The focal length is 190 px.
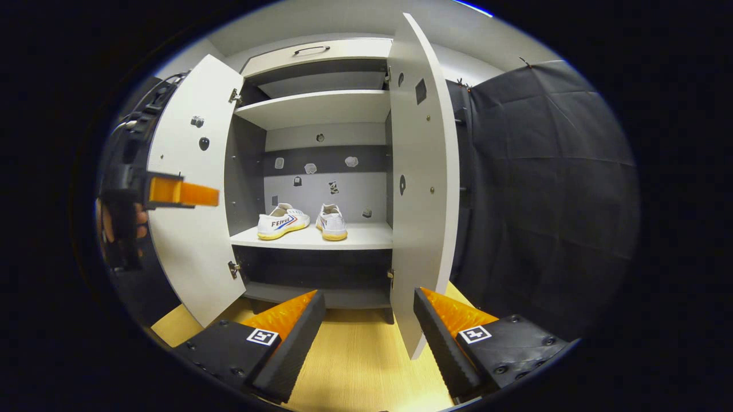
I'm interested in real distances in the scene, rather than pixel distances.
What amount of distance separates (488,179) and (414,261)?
0.92m

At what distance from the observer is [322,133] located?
641mm

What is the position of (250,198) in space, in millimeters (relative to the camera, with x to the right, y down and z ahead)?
(-420, -49, 562)

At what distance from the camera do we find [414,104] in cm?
21.6

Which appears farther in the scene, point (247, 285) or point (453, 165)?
point (247, 285)

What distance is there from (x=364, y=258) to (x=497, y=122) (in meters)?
1.09

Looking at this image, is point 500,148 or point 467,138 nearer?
point 500,148

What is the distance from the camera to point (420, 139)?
21.6 centimetres

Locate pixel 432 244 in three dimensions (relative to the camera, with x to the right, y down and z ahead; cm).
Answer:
(7.3, 4.2, 19.4)

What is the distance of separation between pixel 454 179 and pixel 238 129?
628 millimetres

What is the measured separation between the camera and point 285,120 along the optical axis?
21.55 inches

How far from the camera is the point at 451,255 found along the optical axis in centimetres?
16.9

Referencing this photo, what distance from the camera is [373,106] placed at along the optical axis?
47.7 cm

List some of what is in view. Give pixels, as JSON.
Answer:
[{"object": "wood floor", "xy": [355, 365]}]

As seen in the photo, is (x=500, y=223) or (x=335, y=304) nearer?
(x=335, y=304)

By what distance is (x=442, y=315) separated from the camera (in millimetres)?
90

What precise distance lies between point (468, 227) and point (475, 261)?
247mm

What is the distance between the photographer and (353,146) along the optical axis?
653mm
